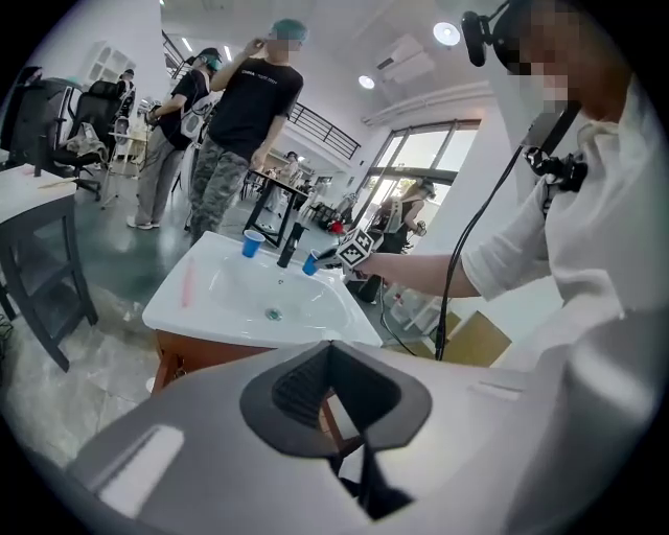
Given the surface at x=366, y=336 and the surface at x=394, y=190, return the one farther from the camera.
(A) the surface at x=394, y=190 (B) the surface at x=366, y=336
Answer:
(A) the surface at x=394, y=190
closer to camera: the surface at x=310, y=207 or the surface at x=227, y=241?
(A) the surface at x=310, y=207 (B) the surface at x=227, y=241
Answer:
(B) the surface at x=227, y=241
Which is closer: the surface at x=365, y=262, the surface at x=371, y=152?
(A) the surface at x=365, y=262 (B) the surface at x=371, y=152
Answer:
(A) the surface at x=365, y=262
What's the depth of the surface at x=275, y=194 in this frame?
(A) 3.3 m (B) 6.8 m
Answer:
(A) 3.3 m
